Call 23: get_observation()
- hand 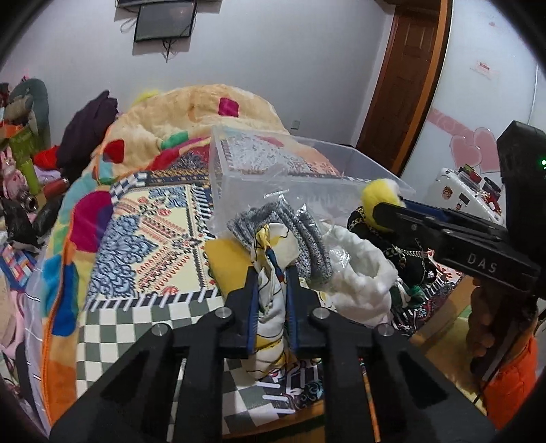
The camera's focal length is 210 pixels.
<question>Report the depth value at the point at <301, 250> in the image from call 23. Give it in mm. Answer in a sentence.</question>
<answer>In camera coordinates, the point at <301, 250> in the image from call 23 has a depth of 145 mm.</answer>
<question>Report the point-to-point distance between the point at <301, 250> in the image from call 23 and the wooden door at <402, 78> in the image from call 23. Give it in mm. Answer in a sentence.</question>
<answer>The distance separating the point at <301, 250> in the image from call 23 and the wooden door at <402, 78> in the image from call 23 is roughly 2286 mm.</answer>
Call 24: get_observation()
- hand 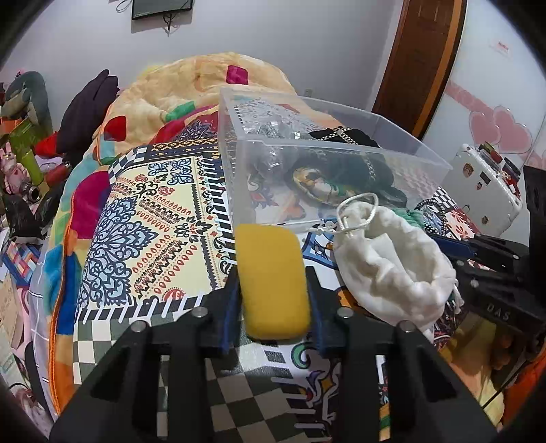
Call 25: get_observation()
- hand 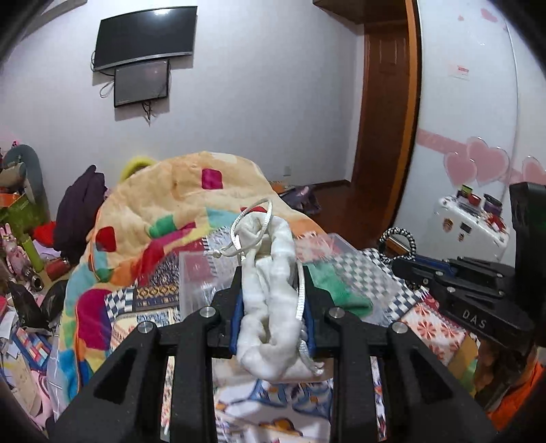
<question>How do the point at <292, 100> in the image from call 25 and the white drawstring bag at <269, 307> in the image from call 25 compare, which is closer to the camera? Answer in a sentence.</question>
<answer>In the comparison between the point at <292, 100> in the image from call 25 and the white drawstring bag at <269, 307> in the image from call 25, the closer to the camera is the white drawstring bag at <269, 307> in the image from call 25.</answer>
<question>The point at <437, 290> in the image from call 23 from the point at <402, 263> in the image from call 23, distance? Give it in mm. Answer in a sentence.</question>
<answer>The segment joining the point at <437, 290> in the image from call 23 and the point at <402, 263> in the image from call 23 has a length of 109 mm.</answer>
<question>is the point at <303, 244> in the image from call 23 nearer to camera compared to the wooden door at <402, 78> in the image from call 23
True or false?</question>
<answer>True.</answer>
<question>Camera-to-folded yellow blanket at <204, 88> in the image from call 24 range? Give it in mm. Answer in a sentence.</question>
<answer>The distance from the camera to the folded yellow blanket at <204, 88> in the image from call 24 is 566 mm.</answer>
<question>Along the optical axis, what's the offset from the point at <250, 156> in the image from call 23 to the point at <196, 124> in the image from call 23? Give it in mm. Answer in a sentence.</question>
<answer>Behind the point at <250, 156> in the image from call 23, at a greater camera distance, sits the point at <196, 124> in the image from call 23, by 321 mm.</answer>
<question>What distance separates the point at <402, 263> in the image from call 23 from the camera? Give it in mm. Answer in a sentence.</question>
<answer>The picture puts the point at <402, 263> in the image from call 23 at a depth of 153 mm.</answer>
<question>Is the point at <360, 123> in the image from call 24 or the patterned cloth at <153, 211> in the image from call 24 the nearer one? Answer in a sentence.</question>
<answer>Measured from the camera, the closer of the point at <360, 123> in the image from call 24 and the patterned cloth at <153, 211> in the image from call 24 is the patterned cloth at <153, 211> in the image from call 24.</answer>
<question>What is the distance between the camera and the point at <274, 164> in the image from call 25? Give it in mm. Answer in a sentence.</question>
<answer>From the lens, the point at <274, 164> in the image from call 25 is about 1870 mm away.</answer>
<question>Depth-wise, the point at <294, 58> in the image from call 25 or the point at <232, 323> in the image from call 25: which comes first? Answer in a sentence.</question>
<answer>Comparing how far the point at <294, 58> in the image from call 25 and the point at <232, 323> in the image from call 25 are from the camera, the nearer is the point at <232, 323> in the image from call 25.</answer>
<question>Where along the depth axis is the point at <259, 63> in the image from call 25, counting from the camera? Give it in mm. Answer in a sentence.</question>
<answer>In camera coordinates, the point at <259, 63> in the image from call 25 has a depth of 1330 mm.</answer>
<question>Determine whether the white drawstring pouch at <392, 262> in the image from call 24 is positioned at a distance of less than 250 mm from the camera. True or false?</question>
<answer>True.</answer>
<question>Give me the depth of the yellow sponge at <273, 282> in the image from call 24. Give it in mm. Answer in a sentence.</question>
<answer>The distance from the camera to the yellow sponge at <273, 282> in the image from call 24 comes out to 104 mm.</answer>
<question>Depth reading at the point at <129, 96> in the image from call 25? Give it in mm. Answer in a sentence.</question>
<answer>From the lens, the point at <129, 96> in the image from call 25 is about 955 mm away.</answer>
